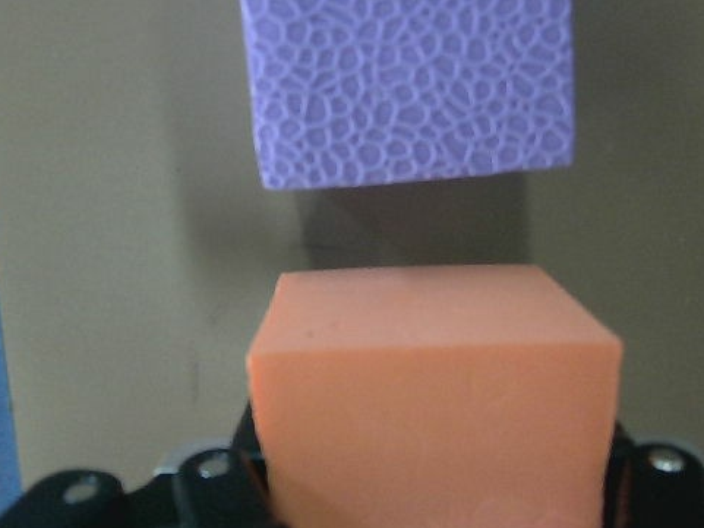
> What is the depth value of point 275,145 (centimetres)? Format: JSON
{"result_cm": 12.4}
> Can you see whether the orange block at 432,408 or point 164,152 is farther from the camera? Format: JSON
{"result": "point 164,152"}
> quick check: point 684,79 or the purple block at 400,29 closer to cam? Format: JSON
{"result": "purple block at 400,29"}
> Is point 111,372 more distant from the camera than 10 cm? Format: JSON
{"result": true}
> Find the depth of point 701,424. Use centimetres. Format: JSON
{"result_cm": 20.5}
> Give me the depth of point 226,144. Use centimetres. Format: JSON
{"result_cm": 18.7}
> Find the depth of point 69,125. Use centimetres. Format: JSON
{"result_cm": 18.6}
